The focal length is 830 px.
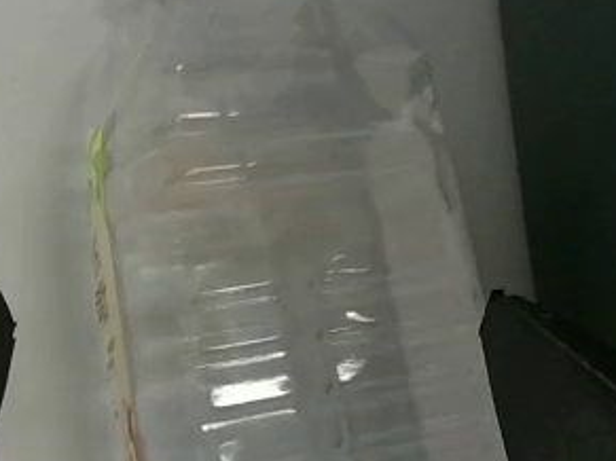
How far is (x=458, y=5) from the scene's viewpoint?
0.27 m

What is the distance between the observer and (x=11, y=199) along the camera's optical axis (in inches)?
8.65

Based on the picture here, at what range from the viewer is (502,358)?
142mm

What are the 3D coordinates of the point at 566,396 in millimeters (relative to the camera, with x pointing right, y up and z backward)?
(34, -22, -111)

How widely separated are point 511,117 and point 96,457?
0.517 feet

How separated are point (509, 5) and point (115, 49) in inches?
4.70

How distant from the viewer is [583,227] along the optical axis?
0.21 meters

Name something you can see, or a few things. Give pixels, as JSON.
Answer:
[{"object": "clear plastic bottle", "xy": [274, 275]}]

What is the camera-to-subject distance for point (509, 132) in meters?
0.26

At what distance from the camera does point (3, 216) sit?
218 mm

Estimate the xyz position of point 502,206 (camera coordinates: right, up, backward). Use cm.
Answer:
(5.9, 0.8, -25.5)

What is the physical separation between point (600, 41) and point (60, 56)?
14.3cm

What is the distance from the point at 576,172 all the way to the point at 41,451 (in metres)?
0.15

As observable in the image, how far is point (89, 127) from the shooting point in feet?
0.75

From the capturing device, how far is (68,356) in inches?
8.51
